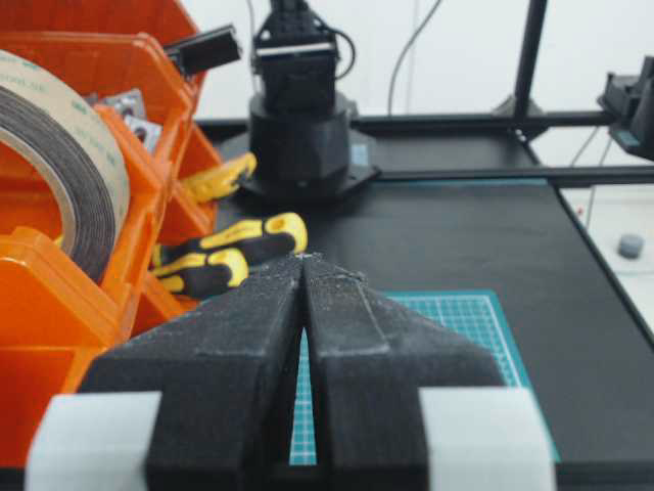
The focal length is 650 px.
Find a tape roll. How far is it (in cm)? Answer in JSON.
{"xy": [48, 123], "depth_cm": 22.0}
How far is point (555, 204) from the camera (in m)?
0.732
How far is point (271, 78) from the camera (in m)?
0.679
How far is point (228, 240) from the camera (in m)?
0.379
